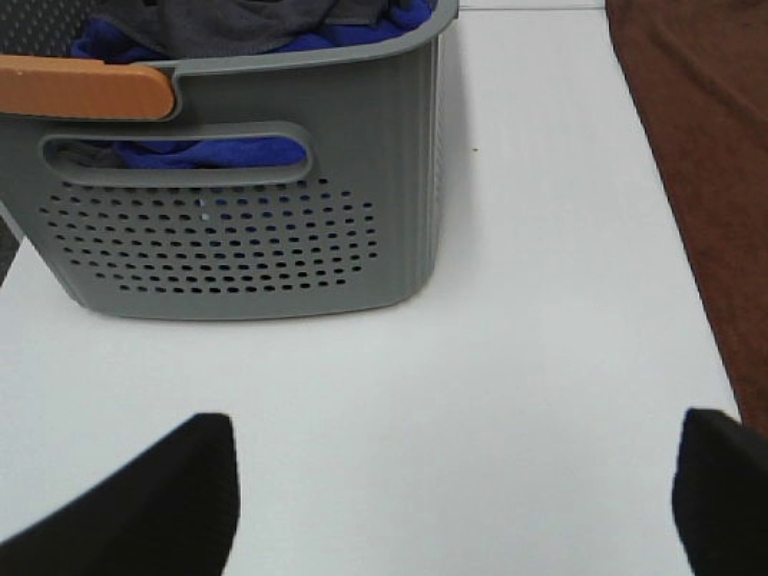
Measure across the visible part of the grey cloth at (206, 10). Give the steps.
Actual span ~ 20.7 cm
Opposite edges: (96, 10), (383, 10)
Apparent span = 383 - 96 = 287 px
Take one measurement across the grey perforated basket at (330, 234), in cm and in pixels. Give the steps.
Actual span ~ 23.4 cm
Opposite edges: (48, 265), (437, 118)
Apparent span = sqrt((437 - 48)**2 + (265 - 118)**2) = 416 px
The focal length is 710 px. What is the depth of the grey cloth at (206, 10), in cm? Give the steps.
Depth = focal length * actual span / apparent span = 710 * 20.7 / 287 = 51.2 cm
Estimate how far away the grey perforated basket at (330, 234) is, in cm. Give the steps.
Depth = focal length * actual span / apparent span = 710 * 23.4 / 416 = 39.9 cm
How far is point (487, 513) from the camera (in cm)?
36.6
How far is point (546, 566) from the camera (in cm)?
34.8
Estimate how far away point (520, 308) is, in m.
0.454
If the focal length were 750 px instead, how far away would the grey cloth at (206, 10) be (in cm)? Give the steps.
Depth = focal length * actual span / apparent span = 750 * 20.7 / 287 = 54.1 cm
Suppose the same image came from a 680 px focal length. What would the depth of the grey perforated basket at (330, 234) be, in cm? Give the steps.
Depth = focal length * actual span / apparent span = 680 * 23.4 / 416 = 38.2 cm
